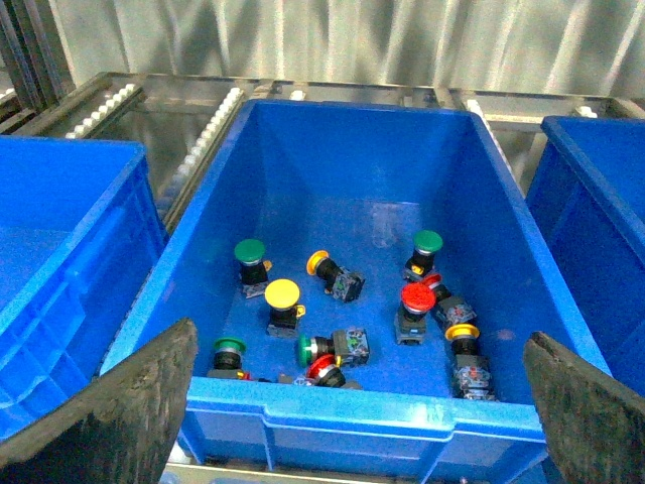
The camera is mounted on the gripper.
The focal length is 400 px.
(1) how far left-right is the yellow cap @ [280, 294] relative to the hand
Measure in millimeters. Return JSON. Count right as positive.
Solution: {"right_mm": -54}
(2) If the hand keeps moving straight where it points, how far until the fingertips are level with the yellow cap @ [280, 294]? Measure in millimeters. Return JSON.
Solution: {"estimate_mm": 284}
